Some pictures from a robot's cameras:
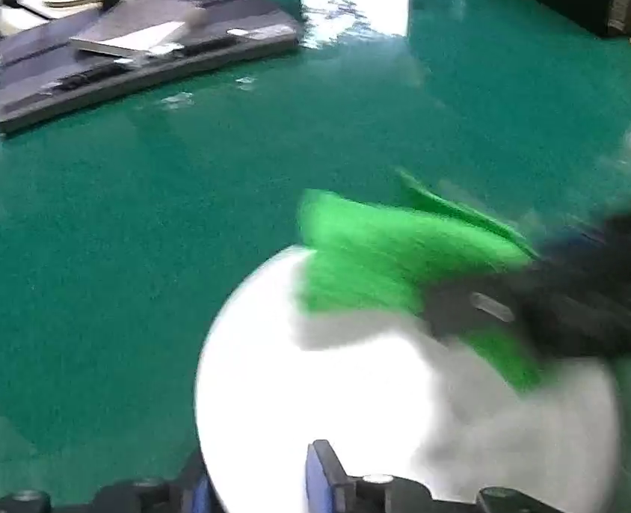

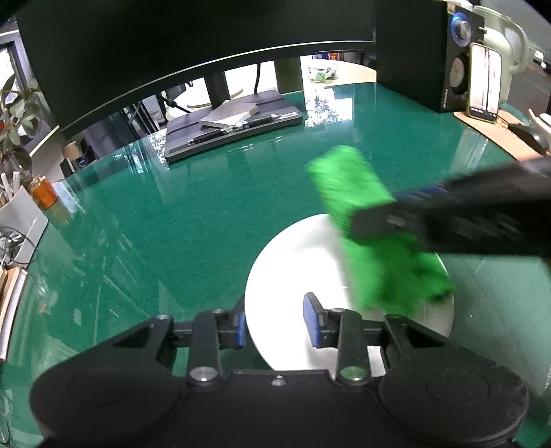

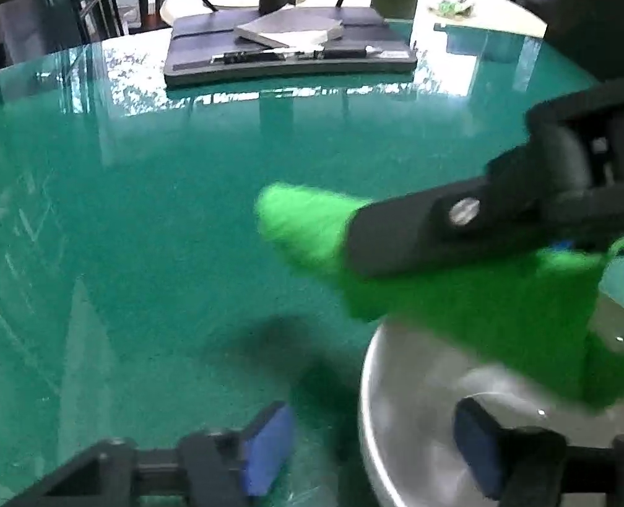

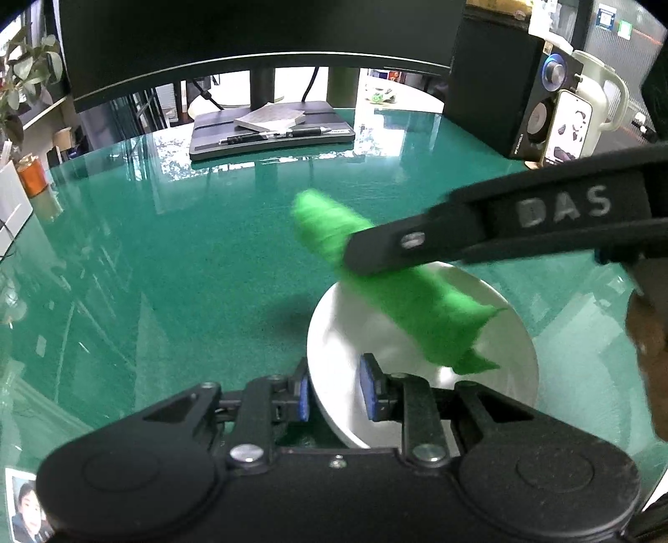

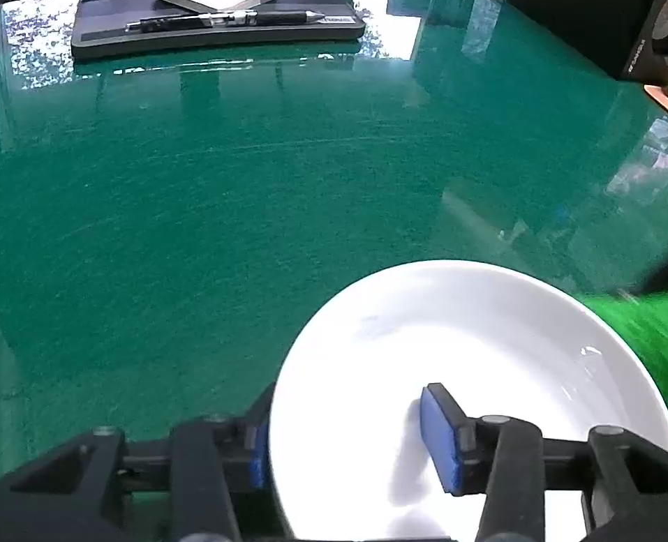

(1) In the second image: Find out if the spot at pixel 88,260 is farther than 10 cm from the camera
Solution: yes
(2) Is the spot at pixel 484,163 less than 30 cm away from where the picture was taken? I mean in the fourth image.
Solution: no
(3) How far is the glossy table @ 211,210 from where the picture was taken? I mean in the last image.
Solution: about 22.6 cm
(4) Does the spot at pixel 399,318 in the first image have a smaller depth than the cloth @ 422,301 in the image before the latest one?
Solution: no
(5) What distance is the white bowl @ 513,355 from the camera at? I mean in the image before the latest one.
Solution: about 13.8 cm
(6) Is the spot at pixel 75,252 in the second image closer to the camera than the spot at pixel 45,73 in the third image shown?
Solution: yes
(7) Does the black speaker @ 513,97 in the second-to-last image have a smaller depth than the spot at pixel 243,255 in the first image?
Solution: no
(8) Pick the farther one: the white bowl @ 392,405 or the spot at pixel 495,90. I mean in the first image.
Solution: the spot at pixel 495,90
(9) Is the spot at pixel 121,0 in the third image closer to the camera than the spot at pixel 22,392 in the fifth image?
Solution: no
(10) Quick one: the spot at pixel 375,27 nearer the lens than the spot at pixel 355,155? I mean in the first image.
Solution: no
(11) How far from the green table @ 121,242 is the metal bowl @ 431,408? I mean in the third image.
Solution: about 17.2 cm
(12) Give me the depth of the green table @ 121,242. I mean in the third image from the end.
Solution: about 22.7 cm
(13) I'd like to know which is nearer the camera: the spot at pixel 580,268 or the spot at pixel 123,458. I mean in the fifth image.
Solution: the spot at pixel 123,458
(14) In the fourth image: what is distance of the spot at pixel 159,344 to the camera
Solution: about 17.5 cm
